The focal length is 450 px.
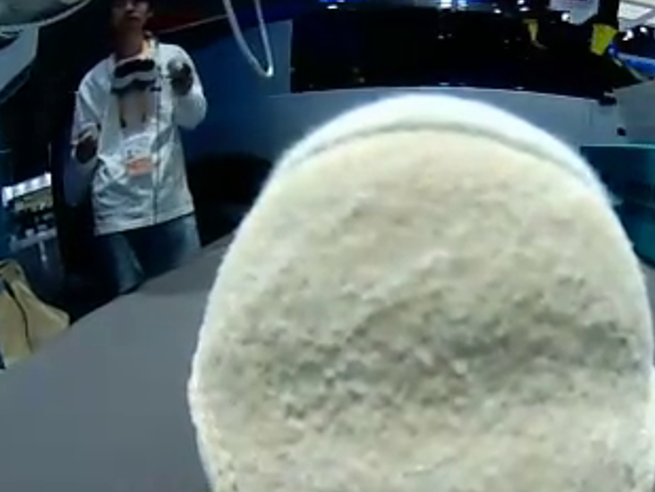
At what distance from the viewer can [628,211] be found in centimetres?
48.5

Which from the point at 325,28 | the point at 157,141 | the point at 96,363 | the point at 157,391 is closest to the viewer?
the point at 157,391

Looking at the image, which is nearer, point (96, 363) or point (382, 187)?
point (382, 187)

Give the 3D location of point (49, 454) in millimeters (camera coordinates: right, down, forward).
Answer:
(-157, 99, 190)

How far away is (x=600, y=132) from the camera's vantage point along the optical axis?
7.677ft

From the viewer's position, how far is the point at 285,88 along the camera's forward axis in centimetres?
265.7

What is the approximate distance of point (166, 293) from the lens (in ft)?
1.52

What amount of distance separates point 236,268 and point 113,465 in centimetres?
18.2

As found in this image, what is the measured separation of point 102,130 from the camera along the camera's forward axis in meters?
1.48

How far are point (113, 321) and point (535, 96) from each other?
2634mm

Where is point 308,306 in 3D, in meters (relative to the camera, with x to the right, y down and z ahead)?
(-0.002, 0.007, 0.053)

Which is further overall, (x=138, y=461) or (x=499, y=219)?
(x=138, y=461)

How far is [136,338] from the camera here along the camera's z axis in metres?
0.35

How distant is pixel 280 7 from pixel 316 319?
311.9 cm

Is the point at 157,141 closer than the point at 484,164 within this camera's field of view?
No

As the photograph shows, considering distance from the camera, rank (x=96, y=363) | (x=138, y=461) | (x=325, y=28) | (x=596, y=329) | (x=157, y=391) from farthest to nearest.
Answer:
(x=325, y=28)
(x=96, y=363)
(x=157, y=391)
(x=138, y=461)
(x=596, y=329)

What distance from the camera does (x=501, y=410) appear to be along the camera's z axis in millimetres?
47

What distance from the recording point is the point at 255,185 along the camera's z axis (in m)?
2.69

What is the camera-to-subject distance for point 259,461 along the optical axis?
0.172ft

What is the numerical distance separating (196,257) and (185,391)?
0.41m

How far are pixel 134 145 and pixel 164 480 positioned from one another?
5.037 ft

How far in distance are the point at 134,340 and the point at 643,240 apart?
0.55m

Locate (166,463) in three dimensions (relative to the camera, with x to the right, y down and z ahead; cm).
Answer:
(-7.9, 9.4, 18.0)
